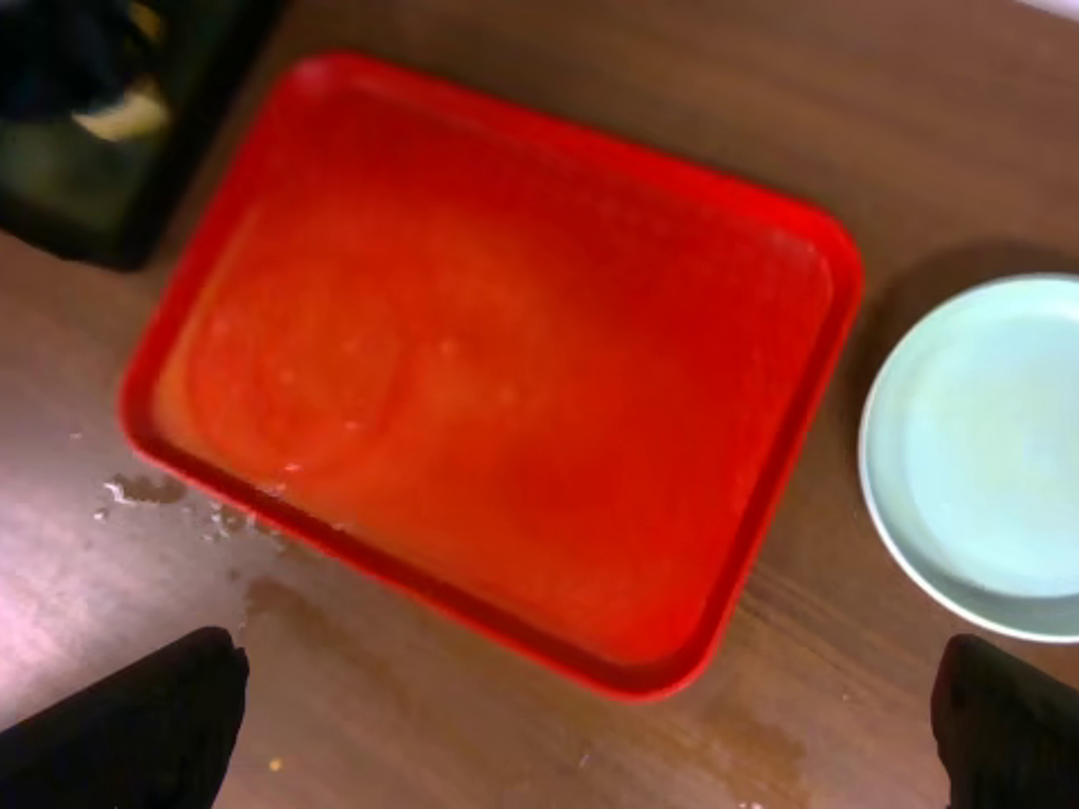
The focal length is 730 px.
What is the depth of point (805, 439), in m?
0.420
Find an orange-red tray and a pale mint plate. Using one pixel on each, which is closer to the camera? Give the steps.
Orange-red tray: pixel (502, 358), depth ~ 45.5 cm
Pale mint plate: pixel (1059, 450), depth ~ 39.3 cm
Compare the depths: 39.3 < 45.5
Closer: pale mint plate
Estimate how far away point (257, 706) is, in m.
0.439
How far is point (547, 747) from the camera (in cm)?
41.1
